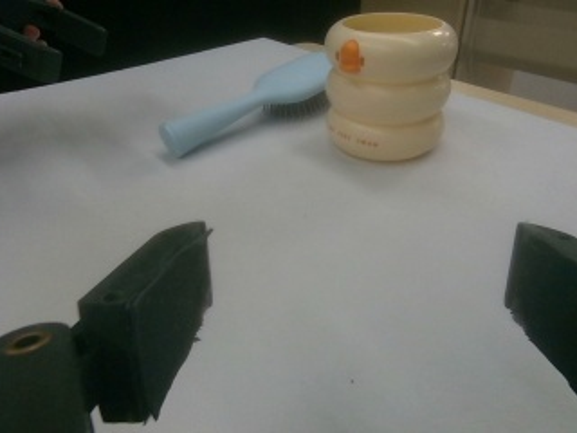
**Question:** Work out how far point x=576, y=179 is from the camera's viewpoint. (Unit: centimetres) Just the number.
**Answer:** 28.7

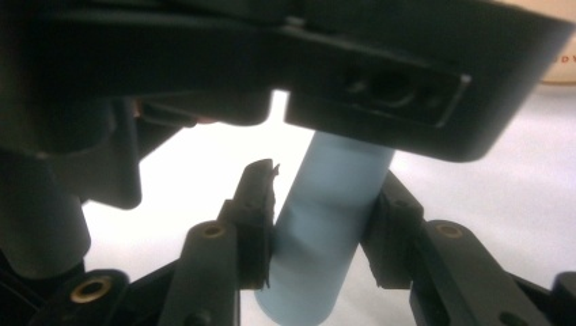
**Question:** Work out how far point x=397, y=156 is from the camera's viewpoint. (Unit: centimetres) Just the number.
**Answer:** 19.2

